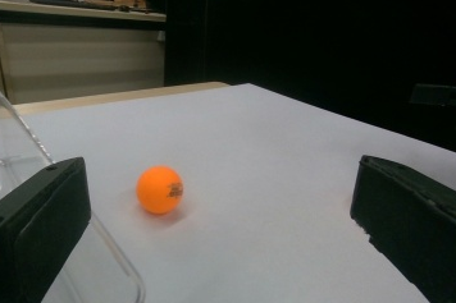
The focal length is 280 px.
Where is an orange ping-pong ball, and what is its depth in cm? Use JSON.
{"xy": [159, 189], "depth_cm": 22.2}
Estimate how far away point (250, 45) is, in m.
1.166
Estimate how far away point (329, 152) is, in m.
0.400
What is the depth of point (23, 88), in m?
1.347
